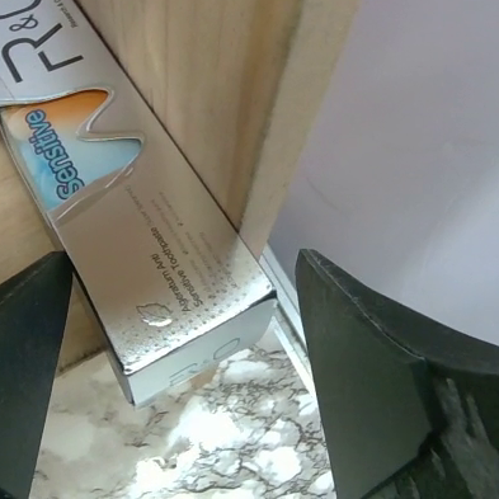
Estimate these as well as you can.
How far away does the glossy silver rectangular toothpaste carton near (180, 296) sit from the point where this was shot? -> 0.142 m
